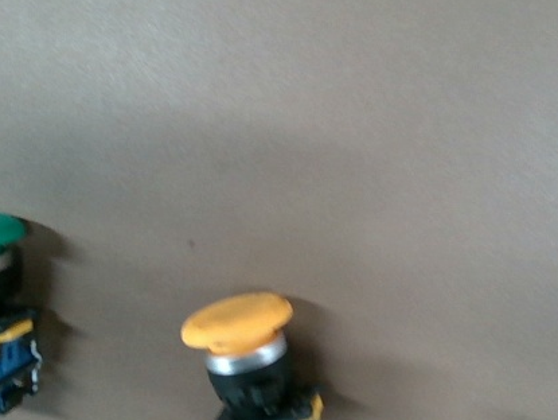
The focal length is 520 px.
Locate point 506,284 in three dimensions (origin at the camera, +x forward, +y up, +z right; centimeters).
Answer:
(17.6, -2.6, 7.9)

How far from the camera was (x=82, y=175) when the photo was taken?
207 mm

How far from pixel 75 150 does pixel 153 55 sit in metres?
0.048

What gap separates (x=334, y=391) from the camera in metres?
0.194

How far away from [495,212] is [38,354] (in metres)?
0.190

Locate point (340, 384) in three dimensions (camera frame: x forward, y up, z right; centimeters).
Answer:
(19.3, -6.7, 2.4)

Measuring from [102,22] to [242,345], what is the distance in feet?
0.418

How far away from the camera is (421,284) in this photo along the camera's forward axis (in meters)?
0.182

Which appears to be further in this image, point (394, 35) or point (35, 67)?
point (35, 67)

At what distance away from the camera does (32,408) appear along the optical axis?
0.224m

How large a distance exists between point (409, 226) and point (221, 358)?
0.260ft

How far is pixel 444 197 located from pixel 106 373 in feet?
0.498

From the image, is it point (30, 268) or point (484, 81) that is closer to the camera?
point (484, 81)

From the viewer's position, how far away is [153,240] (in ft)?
0.668

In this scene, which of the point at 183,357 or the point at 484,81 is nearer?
the point at 484,81

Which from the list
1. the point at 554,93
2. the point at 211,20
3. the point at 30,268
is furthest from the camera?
the point at 30,268

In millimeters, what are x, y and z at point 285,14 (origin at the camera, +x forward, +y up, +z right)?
(184, 67, 2)

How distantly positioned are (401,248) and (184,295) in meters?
0.085

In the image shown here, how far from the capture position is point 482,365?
180 mm

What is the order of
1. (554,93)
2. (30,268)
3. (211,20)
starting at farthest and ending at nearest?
(30,268) > (211,20) > (554,93)

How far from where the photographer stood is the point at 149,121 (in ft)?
0.651

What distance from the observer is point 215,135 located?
0.194 m

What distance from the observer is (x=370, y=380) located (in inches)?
7.50
